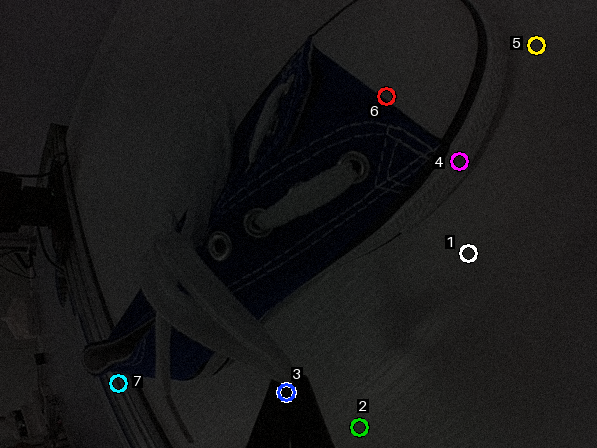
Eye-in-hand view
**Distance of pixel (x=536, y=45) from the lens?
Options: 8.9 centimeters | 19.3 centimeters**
8.9 centimeters

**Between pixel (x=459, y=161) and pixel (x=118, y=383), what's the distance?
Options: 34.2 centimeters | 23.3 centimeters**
34.2 centimeters

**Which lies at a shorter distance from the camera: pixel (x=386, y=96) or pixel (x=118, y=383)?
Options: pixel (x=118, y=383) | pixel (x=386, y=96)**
pixel (x=386, y=96)

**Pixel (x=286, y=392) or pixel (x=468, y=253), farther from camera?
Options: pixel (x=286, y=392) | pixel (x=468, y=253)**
pixel (x=468, y=253)

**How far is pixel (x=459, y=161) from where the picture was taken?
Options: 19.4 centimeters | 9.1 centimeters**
9.1 centimeters

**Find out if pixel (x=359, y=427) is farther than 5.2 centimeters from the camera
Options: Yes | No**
Yes

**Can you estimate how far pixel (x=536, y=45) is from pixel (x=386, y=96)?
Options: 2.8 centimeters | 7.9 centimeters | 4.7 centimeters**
7.9 centimeters

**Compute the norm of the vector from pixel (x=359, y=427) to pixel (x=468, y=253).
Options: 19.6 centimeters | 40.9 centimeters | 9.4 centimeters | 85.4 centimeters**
9.4 centimeters

